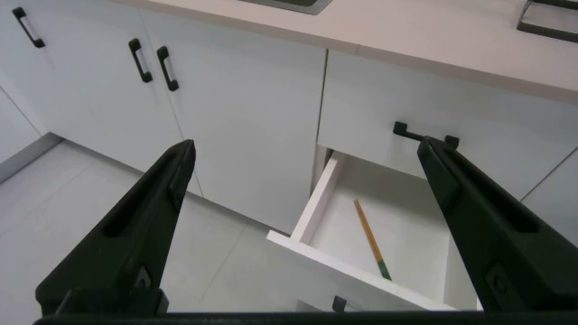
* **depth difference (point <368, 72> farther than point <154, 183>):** 0.364 m.
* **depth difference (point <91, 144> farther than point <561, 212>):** 0.592 m.
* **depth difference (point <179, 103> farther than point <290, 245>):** 0.246 m.
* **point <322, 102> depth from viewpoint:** 0.540 m.
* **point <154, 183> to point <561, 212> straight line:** 0.647 m.
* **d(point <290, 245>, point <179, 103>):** 0.456 m.
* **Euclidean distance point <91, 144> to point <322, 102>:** 0.966 m.
